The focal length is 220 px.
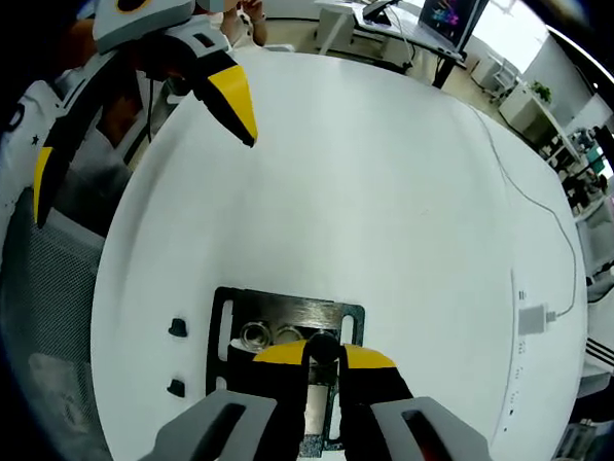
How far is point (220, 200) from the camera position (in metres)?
0.220

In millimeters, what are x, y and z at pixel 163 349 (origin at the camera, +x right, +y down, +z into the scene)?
(-143, 113, 156)

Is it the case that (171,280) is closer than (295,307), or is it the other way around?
(295,307)

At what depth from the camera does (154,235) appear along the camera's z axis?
199mm

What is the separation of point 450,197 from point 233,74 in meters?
0.288

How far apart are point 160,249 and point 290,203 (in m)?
0.149

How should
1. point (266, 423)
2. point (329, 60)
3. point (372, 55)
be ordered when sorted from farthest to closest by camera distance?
point (372, 55)
point (329, 60)
point (266, 423)

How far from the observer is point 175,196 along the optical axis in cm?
21.8

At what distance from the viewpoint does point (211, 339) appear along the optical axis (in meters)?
0.164

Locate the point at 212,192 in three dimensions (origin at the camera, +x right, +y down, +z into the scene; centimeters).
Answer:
(-10.4, -4.2, 22.2)

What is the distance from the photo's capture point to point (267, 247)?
0.205 m

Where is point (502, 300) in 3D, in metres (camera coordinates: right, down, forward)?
(0.269, 0.095, 0.200)

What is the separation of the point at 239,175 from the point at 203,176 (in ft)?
0.147

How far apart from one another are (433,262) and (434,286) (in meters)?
0.027

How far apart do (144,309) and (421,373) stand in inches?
11.47

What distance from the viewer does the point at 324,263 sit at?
203 mm

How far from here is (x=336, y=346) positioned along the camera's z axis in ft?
0.381

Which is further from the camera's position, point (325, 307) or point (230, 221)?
point (230, 221)

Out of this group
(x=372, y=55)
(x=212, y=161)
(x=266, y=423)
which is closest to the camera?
(x=266, y=423)

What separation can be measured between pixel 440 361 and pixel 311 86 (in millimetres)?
432

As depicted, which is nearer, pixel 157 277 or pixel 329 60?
pixel 157 277

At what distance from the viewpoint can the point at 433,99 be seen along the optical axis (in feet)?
1.160

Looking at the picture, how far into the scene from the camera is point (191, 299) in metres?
0.179
